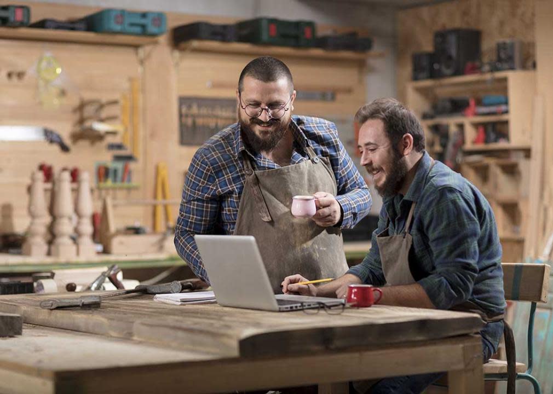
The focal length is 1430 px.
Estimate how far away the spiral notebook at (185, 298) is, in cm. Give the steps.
Edges: (154, 300), (215, 295)
Actual span ≈ 20.3 cm
Span in pixels = √((215 - 154)² + (300 - 295)²) = 61 px
Depth = focal length · actual span / span in pixels = 1430 · 20.3 / 61 = 475.9 cm
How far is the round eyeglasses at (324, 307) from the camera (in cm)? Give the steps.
Edges: (302, 310), (345, 308)
Actual span ≈ 12.5 cm
Span in pixels = √((345 - 302)² + (310 - 308)²) = 43 px
Depth = focal length · actual span / span in pixels = 1430 · 12.5 / 43 = 415.7 cm
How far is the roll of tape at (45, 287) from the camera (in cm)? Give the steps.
Edges: (33, 286), (57, 285)
Actual span ≈ 10.1 cm
Span in pixels = √((57 - 33)² + (286 - 285)²) = 24 px
Depth = focal length · actual span / span in pixels = 1430 · 10.1 / 24 = 601.8 cm
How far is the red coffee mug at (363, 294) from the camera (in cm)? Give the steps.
Edges: (345, 296), (381, 296)
Actual span ≈ 10.9 cm
Span in pixels = 381 - 345 = 36 px
Depth = focal length · actual span / span in pixels = 1430 · 10.9 / 36 = 433.0 cm
